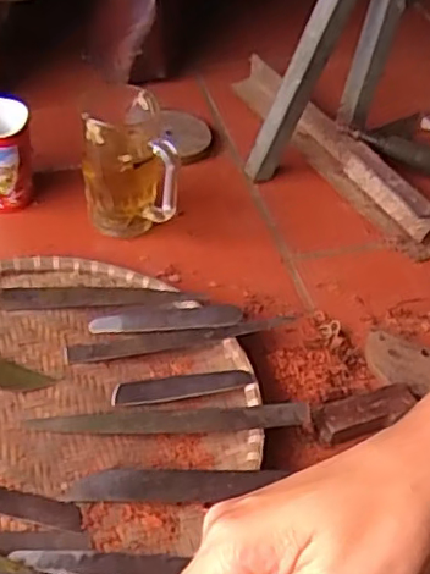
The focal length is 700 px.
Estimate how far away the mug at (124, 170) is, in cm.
67.3
